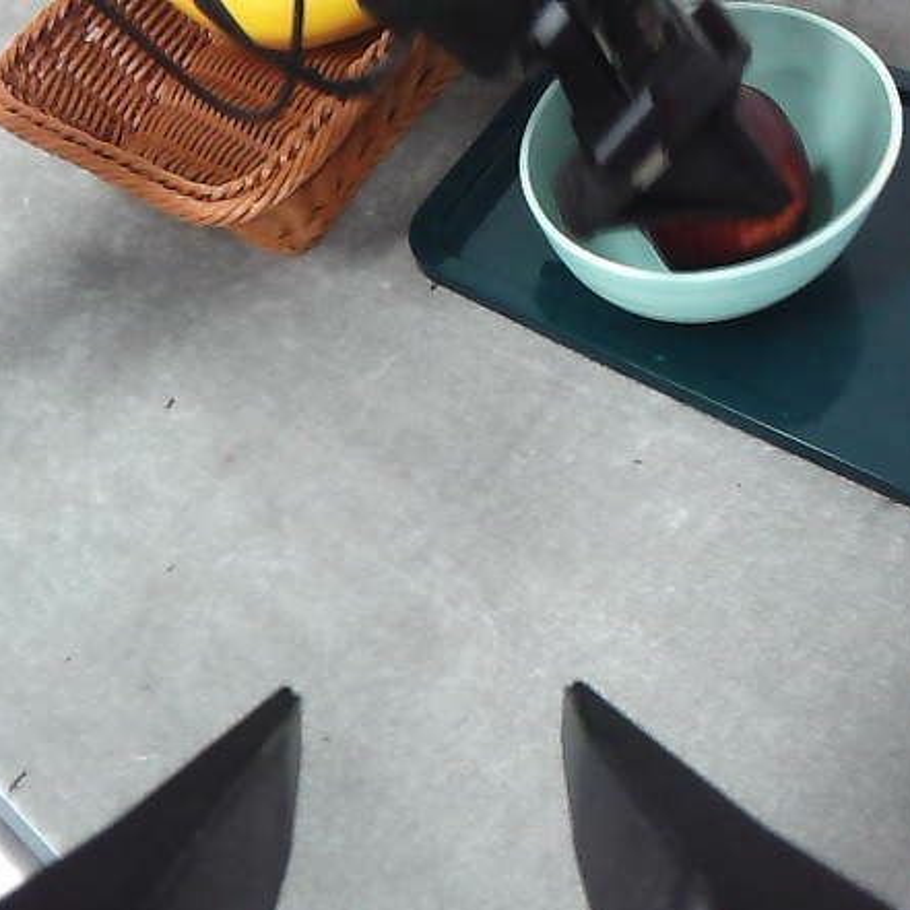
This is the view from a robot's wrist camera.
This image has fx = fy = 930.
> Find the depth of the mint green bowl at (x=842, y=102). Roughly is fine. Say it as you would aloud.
thirty-one centimetres
